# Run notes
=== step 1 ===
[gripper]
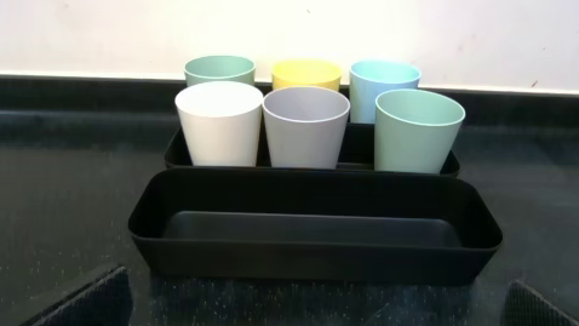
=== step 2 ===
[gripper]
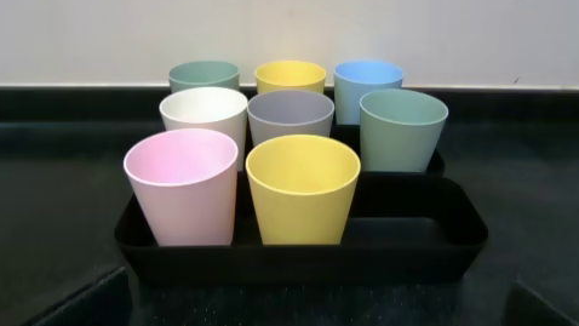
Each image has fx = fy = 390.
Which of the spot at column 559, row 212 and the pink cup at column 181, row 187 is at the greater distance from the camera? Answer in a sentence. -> The spot at column 559, row 212 is the farther one.
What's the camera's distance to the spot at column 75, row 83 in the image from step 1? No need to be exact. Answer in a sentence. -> Its depth is about 48 centimeters.
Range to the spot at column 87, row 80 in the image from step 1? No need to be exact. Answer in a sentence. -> I'd say 48 centimeters.
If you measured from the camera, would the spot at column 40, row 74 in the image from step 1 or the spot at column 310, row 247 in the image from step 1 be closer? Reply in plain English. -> The spot at column 310, row 247 in the image from step 1.
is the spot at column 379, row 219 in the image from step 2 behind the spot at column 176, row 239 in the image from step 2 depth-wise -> yes
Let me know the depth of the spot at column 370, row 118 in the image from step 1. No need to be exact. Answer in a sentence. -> The camera is 41 centimeters from the spot at column 370, row 118 in the image from step 1.
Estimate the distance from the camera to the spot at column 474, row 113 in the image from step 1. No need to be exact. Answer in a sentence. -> The depth is 48 centimeters.
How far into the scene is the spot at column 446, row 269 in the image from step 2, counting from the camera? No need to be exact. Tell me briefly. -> Maybe 28 centimeters.
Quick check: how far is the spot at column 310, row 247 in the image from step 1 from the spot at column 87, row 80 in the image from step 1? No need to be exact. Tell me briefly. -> 37 centimeters
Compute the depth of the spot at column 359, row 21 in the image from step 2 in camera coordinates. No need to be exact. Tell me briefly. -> Approximately 44 centimeters.
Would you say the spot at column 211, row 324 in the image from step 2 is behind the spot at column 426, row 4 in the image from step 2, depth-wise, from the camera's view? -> no
